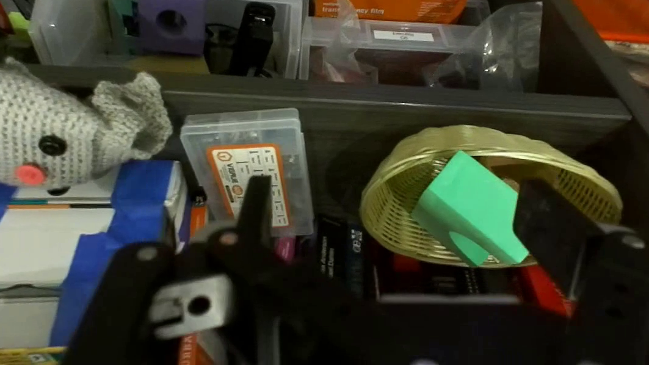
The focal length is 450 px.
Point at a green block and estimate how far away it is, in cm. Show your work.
Location: (471, 207)
Edge pixels: (432, 181), (527, 255)
Size in pixels = √((527 - 432)² + (255 - 181)²) = 120 px
Physical size ≈ 7.6 cm
Depth = focal length · physical size / size in pixels = 450 · 7.6 / 120 = 28.5 cm
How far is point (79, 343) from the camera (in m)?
0.08
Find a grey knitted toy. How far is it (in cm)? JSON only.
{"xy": [1, 127], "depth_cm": 30.8}
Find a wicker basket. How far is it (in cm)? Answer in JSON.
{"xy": [471, 140], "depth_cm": 35.2}
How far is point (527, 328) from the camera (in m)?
0.09
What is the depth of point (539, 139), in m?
0.41
